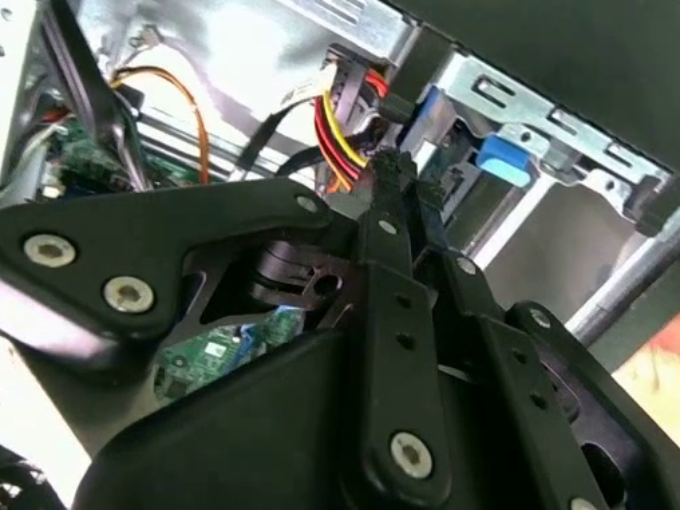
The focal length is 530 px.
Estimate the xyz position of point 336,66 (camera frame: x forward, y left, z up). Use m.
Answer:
(0.179, 0.001, 0.065)

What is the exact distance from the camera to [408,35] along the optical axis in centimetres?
13.3

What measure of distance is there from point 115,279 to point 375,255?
0.163 ft

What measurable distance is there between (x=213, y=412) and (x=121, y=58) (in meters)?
0.267

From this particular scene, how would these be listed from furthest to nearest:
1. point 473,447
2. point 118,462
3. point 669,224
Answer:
point 669,224 > point 473,447 > point 118,462

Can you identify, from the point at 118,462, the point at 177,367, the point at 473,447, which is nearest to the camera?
the point at 118,462

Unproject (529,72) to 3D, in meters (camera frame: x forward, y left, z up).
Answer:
(0.134, -0.049, 0.047)

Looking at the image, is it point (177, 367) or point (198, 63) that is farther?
point (177, 367)

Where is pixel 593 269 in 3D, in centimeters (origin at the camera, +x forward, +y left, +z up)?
(21.5, -10.4, -0.6)

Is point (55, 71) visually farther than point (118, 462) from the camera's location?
Yes

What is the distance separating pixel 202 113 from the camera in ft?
1.027

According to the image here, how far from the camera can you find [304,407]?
7.3 cm

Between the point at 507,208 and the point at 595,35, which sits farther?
the point at 507,208

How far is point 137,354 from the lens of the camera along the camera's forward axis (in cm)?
6.9

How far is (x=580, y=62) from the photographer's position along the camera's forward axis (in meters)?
0.132

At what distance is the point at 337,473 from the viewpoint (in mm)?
67

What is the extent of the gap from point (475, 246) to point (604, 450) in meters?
0.096

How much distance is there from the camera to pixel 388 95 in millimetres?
139

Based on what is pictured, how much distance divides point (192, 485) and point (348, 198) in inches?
3.33

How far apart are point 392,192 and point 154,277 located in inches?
2.98

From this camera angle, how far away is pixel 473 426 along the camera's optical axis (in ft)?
0.274

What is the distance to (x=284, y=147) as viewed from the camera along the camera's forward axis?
32.7 centimetres

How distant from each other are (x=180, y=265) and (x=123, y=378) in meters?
0.018
